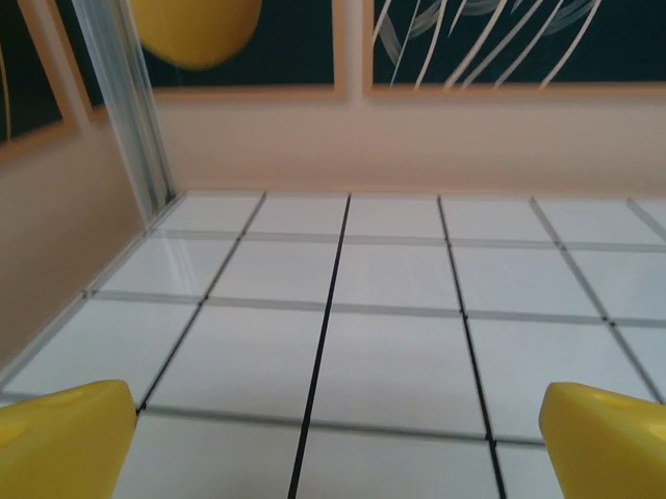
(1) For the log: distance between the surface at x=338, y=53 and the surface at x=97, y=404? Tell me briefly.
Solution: Estimated: 43.0cm.
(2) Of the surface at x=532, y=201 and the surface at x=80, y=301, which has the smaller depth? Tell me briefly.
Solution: Should be the surface at x=80, y=301.
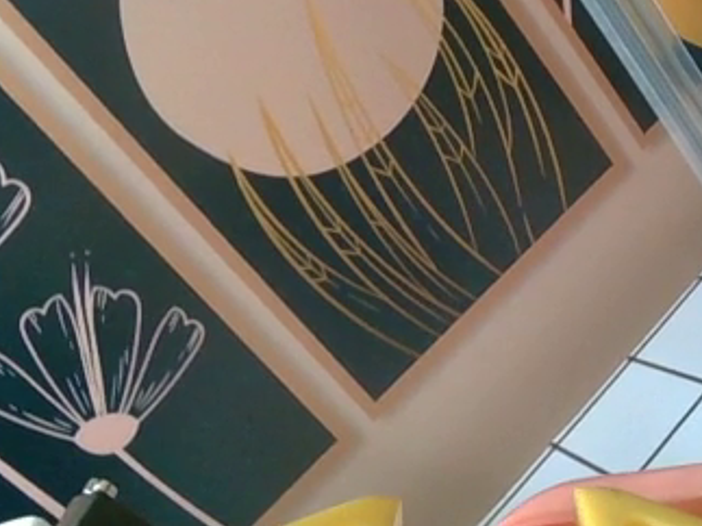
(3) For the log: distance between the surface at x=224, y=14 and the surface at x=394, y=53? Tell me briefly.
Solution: Estimated: 13.8cm.
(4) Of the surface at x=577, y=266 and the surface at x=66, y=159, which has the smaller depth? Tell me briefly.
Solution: Should be the surface at x=66, y=159.
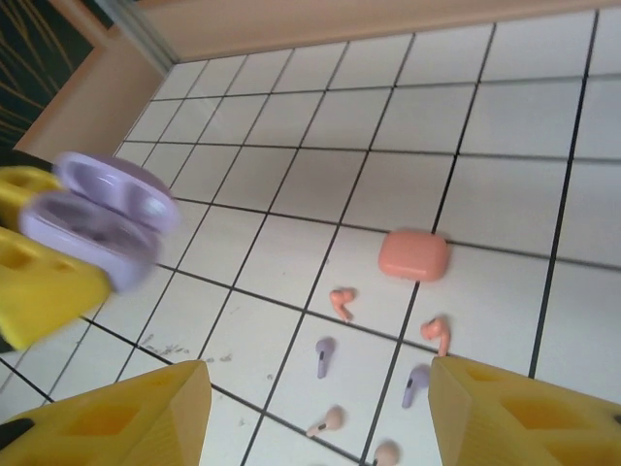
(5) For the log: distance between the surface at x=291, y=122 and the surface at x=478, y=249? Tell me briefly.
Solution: Estimated: 31.1cm.
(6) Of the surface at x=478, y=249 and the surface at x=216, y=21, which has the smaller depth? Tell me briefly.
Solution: Should be the surface at x=478, y=249.
